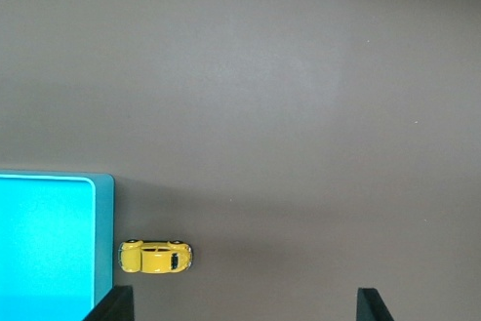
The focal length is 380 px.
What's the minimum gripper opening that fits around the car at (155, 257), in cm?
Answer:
4.9cm
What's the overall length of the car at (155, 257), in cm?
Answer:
11.4cm
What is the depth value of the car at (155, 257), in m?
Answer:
0.578m
